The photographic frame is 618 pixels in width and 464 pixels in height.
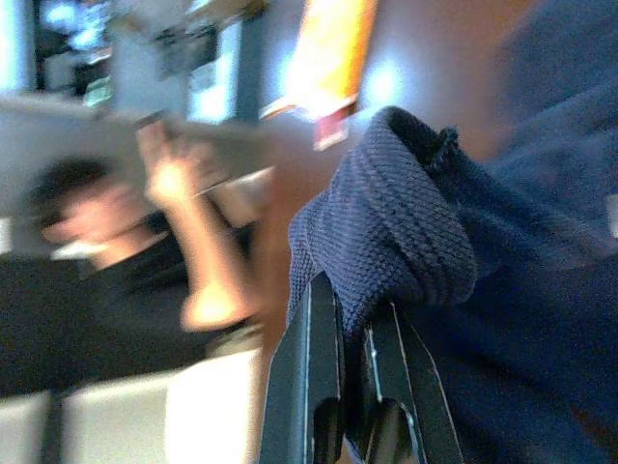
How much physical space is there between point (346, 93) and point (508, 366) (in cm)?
36.1

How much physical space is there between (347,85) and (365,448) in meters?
0.39

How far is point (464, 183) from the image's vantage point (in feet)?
0.28

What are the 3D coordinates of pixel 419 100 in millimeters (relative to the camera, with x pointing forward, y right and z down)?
(330, 91, -108)

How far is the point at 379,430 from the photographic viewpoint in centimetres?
6.5

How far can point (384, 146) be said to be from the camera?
74mm

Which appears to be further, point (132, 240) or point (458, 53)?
point (132, 240)

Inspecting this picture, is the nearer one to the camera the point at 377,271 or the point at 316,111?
the point at 377,271

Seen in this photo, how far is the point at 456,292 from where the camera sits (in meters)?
0.07

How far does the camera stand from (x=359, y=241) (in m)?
0.07

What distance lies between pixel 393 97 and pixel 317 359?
0.33 m

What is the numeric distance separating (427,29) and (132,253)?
29.87 inches

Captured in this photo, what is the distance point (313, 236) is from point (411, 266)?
0.090 ft

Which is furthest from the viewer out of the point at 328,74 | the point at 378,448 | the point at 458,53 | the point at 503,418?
the point at 328,74

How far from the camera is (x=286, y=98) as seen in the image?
533 mm

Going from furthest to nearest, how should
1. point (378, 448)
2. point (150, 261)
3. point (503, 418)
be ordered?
point (150, 261), point (503, 418), point (378, 448)

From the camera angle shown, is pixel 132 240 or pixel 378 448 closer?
pixel 378 448

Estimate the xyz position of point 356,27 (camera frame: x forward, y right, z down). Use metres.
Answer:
(0.391, 0.046, -0.201)

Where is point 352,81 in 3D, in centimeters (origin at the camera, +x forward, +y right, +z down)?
(40.5, 4.3, -15.2)

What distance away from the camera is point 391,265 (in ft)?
0.24

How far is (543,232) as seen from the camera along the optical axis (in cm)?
8.9

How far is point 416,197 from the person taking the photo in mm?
71
